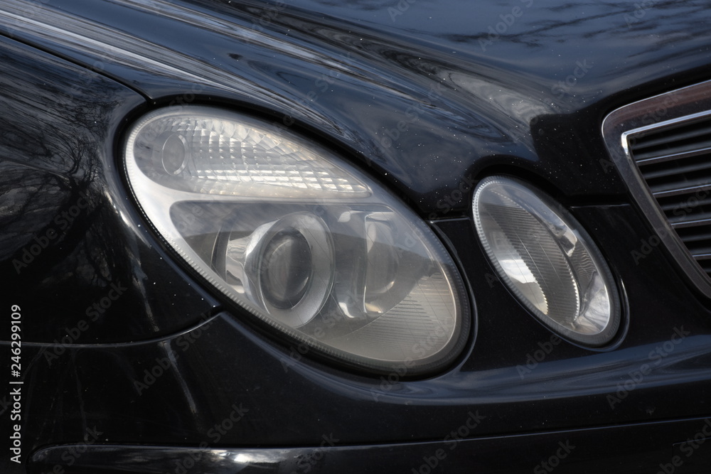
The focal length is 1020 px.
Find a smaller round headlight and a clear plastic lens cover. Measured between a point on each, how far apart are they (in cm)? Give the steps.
Smaller round headlight: at (547, 260), depth ≈ 95.4 cm
Clear plastic lens cover: at (298, 239), depth ≈ 89.3 cm
Gap in the image plane ≈ 23.1 cm
Depth gap = 95.4 - 89.3 = 6.1 cm
Total distance = √(gap in the image plane² + depth gap²) = √(23.1² + 6.1²) = 23.9 cm
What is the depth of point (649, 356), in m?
0.938
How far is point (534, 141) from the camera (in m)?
0.990
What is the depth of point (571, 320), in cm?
93.9
